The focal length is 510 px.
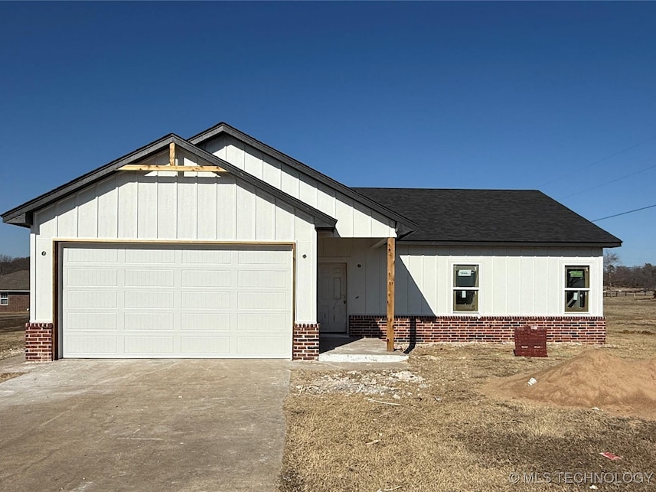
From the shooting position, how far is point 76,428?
6885mm

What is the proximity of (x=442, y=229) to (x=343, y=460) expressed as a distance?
11420 mm

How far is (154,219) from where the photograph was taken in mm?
11614

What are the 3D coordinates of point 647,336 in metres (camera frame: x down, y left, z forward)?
(3.22, -11.43, 18.40)

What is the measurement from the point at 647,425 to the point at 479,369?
4439 mm

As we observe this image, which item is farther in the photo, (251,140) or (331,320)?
(331,320)

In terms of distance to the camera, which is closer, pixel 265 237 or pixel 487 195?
pixel 265 237

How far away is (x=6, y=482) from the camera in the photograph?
16.8 ft

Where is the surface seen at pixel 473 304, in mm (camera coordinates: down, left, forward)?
(1817, -4487, 15886)

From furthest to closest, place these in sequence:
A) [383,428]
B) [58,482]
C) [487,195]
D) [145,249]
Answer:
[487,195] > [145,249] > [383,428] > [58,482]

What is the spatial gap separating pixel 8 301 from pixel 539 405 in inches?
2092

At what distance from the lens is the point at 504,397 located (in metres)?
8.53

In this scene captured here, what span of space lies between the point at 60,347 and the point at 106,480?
7438 mm

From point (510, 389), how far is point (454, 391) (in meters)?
0.94

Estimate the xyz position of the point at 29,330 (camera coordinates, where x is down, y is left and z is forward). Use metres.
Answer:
(1.86, 6.55, 11.30)

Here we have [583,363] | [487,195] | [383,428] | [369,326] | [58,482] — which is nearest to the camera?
[58,482]

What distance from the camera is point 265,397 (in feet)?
27.8

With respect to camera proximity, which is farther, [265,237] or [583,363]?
[265,237]

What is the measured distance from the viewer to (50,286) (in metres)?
11.4

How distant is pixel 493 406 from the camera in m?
7.99

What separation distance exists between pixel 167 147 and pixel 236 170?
5.50ft

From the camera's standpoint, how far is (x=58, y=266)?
11473 mm

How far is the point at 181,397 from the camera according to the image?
848cm
